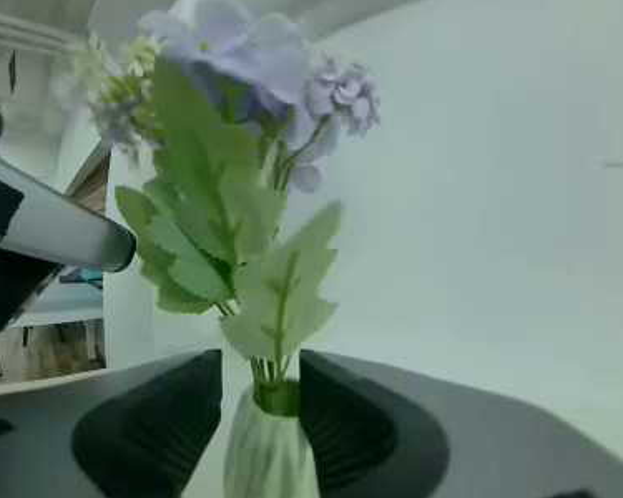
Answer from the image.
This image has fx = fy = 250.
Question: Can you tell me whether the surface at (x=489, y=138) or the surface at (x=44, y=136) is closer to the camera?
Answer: The surface at (x=489, y=138)

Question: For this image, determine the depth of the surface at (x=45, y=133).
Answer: Roughly 240.5 centimetres

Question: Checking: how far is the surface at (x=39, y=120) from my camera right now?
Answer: Roughly 217.0 centimetres

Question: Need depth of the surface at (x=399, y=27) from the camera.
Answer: Roughly 30.5 centimetres

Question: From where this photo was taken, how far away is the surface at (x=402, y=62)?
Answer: Roughly 31.3 centimetres

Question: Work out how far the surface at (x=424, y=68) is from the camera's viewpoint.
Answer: Roughly 29.8 centimetres

